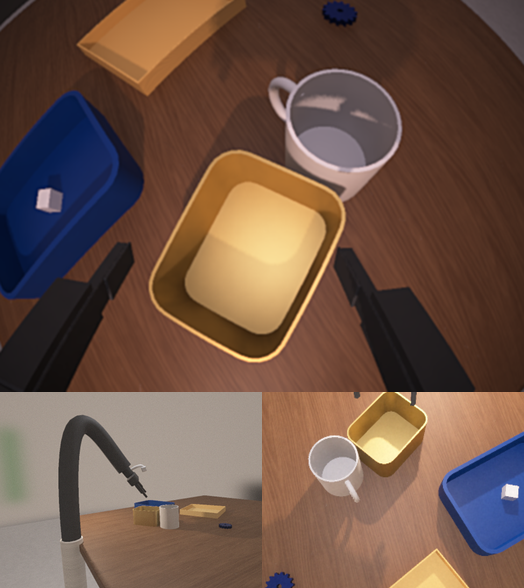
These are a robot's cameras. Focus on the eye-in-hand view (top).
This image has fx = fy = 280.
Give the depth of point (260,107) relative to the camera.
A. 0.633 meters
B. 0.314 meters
B
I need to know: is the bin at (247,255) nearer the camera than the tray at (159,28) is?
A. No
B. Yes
B
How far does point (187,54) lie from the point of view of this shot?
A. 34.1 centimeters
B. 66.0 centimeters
A
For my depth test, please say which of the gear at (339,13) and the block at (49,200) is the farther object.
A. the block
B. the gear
B
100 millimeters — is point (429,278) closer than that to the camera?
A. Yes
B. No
B
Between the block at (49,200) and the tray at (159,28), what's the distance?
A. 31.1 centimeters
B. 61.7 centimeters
A
